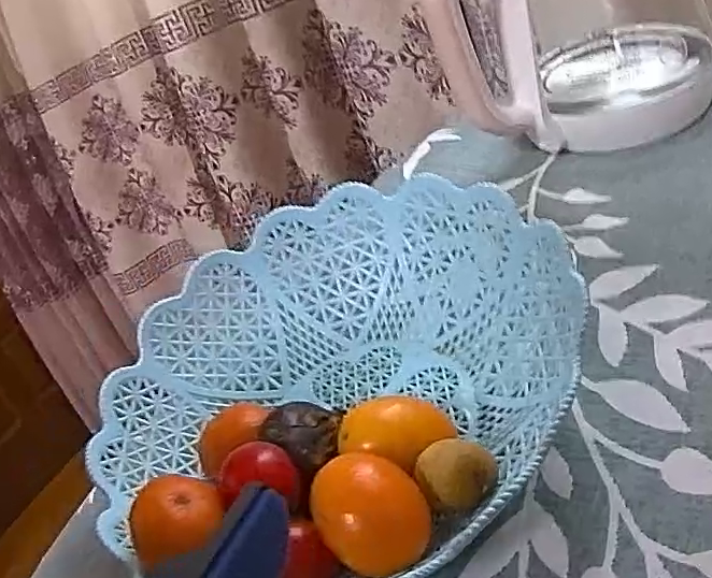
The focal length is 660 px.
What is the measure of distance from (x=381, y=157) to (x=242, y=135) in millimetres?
203

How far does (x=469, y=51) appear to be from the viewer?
0.382 metres

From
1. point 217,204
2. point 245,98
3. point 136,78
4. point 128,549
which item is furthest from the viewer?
point 217,204

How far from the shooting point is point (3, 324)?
165.2cm

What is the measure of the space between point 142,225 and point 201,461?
1068 millimetres

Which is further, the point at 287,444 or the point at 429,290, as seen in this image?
the point at 429,290

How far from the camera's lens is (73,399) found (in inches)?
63.16

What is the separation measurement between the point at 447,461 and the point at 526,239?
10.4cm

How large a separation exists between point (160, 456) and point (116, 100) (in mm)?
1036

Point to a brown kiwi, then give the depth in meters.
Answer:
(457, 474), 0.208 meters

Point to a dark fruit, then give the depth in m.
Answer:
(301, 431), 0.249 m

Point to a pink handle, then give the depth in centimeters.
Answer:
[445,16], 36.9 centimeters

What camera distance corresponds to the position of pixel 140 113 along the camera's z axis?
39.76 inches

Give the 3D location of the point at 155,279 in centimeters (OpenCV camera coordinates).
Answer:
(-40.9, -2.0, 130.1)

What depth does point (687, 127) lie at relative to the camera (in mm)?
396

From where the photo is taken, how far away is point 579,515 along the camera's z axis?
210 mm

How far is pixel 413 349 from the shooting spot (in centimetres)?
31.1

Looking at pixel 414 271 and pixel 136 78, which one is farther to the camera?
pixel 136 78

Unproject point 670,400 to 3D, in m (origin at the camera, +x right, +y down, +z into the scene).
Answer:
(0.119, 0.043, 0.230)

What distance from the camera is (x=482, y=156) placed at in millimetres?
466

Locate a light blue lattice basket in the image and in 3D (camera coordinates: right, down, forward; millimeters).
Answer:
(387, 288), at (16, 0, 330)
